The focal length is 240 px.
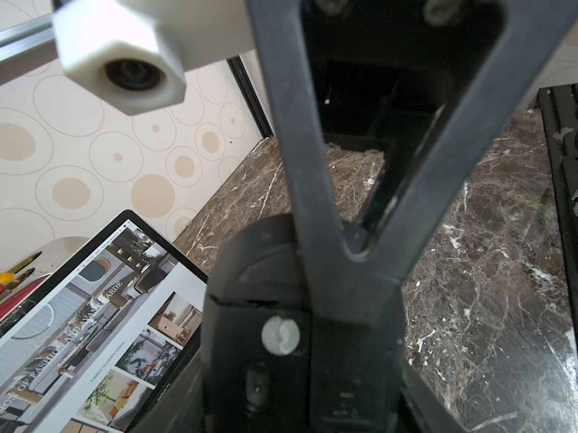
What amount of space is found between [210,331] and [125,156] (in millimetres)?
637

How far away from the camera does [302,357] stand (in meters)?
0.061

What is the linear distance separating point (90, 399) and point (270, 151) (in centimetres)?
63.4

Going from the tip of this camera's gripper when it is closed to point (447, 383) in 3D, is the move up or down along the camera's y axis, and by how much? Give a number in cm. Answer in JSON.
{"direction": "down", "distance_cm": 11.0}

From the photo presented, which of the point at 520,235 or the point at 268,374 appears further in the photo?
the point at 520,235

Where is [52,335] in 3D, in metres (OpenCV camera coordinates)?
(-0.266, 0.126, 0.283)

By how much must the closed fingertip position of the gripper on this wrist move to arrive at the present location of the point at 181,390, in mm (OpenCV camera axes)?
(-34, -4, -25)

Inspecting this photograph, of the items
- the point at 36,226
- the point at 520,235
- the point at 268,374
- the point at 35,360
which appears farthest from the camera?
the point at 36,226

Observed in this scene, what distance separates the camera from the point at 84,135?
20.19 inches

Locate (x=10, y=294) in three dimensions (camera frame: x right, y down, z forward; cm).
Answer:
(-33.8, 8.9, 30.8)

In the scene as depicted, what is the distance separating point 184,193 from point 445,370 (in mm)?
660

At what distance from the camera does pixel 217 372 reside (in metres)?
0.065

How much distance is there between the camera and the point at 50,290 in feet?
0.931

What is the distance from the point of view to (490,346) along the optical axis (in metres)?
0.247

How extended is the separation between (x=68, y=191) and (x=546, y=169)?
842 mm

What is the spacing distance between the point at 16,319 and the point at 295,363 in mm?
360

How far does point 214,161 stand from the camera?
74.4cm

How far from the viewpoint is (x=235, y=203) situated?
63.7cm

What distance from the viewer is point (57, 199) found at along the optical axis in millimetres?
489

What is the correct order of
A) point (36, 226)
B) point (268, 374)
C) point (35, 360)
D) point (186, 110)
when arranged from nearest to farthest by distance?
point (268, 374), point (35, 360), point (36, 226), point (186, 110)

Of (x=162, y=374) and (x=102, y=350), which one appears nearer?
(x=102, y=350)

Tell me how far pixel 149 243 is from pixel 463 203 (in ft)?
1.551

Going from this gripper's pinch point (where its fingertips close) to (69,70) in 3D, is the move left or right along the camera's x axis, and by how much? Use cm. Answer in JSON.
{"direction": "left", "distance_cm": 5.2}

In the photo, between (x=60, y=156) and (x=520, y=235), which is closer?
(x=520, y=235)

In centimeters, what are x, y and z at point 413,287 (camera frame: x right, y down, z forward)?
(16.7, 8.9, 31.8)

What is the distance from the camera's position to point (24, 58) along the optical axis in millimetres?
435

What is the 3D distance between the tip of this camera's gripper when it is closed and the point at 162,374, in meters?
0.353
